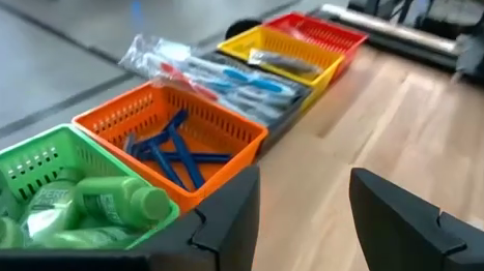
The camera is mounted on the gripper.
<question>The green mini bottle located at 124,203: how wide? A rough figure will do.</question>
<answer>about 4 cm</answer>
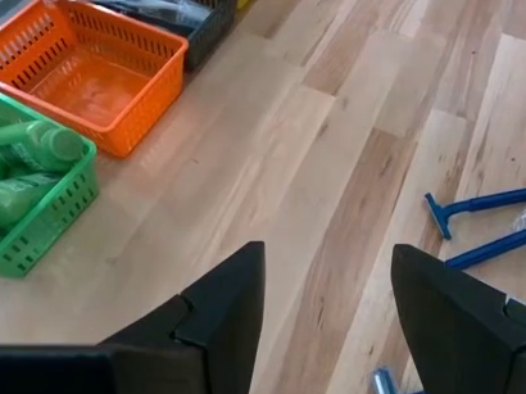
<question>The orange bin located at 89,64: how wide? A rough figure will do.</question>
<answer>about 15 cm</answer>
